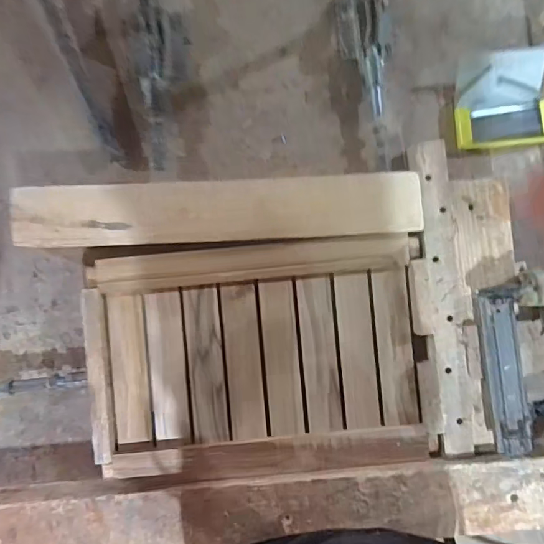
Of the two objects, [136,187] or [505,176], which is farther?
[505,176]

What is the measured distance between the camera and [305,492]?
55.1 cm

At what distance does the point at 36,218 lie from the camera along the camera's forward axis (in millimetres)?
545

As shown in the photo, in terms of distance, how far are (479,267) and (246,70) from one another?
42.0cm

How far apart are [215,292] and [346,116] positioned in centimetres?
31.2

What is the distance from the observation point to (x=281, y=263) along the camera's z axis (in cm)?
56.6

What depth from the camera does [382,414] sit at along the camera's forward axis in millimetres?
570

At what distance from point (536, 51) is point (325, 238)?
37.9cm

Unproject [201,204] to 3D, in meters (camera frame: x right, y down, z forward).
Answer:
(-0.091, -0.088, 0.542)

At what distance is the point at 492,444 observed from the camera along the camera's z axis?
0.55 m

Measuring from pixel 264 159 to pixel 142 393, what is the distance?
1.197 feet

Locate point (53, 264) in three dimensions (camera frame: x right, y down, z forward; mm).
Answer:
(-312, -10, 600)

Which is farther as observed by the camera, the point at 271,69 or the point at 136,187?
the point at 271,69

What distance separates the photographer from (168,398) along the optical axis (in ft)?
1.88

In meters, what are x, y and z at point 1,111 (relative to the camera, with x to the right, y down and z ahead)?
(-0.383, -0.227, 0.592)

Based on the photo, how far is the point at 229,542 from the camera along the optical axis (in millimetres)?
543

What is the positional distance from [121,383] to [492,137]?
61.7 cm

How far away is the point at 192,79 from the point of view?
58.4cm

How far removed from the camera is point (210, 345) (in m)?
0.57

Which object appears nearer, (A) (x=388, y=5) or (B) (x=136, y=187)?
(B) (x=136, y=187)

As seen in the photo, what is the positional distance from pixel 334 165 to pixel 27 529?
0.63m
